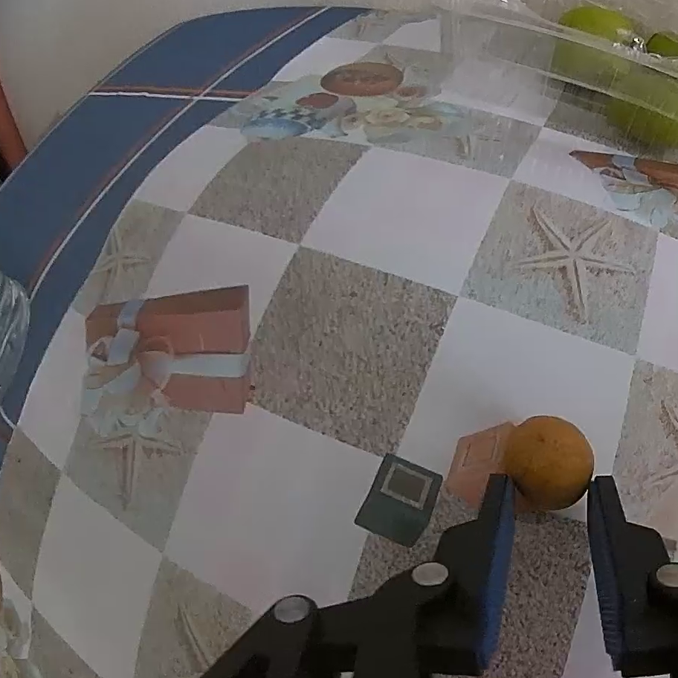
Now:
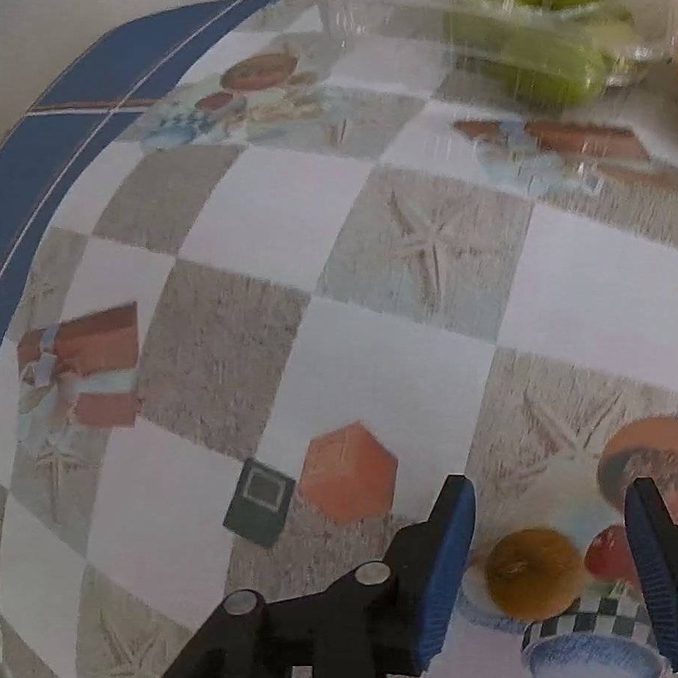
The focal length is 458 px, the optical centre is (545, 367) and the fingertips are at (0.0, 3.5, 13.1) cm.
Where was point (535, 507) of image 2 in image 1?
[674, 506]
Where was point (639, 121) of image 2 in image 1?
out of view
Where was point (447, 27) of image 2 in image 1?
[557, 60]
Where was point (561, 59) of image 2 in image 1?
[676, 103]
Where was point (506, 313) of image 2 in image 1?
[642, 329]
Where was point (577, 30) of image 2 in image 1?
out of view
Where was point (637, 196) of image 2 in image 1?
out of view
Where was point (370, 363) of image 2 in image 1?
[520, 366]
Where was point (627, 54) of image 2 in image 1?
out of view
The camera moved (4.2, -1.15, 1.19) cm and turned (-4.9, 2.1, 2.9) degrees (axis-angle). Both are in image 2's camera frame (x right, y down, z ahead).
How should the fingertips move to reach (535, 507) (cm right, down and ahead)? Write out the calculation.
Match in image 1: (674, 506)
Lens distortion: small
Without the rotation = (674, 506) rotated by (4.9, -2.1, -2.9) degrees = (659, 457)
Shift in x = 659 − 535 = 124 px
Pixels from centre = 659 − 545 = 114 px
Depth = (focal length × move right − pixels from centre × move ahead) ÷ shift = (458 × 4.2 − 114 × 1.19) ÷ 124 = (1923.6 − 135.66) ÷ 124 = 1787.94 ÷ 124 = 14.4 cm
Right of the camera ≈ -0.3 cm
Down from the camera ≈ 4.6 cm
From the fingertips = (right, down, depth) − fingertips = (-0.3, 4.6, 14.4) − (0.0, 3.5, 13.1) = (-0.3, 1.1, 1.3) cm
Between the fingers? maybe
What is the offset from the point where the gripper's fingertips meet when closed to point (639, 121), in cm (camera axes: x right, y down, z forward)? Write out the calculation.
Match in image 1: out of view, so can't triangulate
Depth by eye ≈ 21.6 cm
Right of the camera ≈ 5.0 cm
Down from the camera ≈ -13.2 cm
From the fingertips = (right, down, depth) − fingertips = (5.0, -13.2, 21.6) − (0.0, 3.5, 13.1) = (5.0, -16.7, 8.5) cm
Between the fingers? no
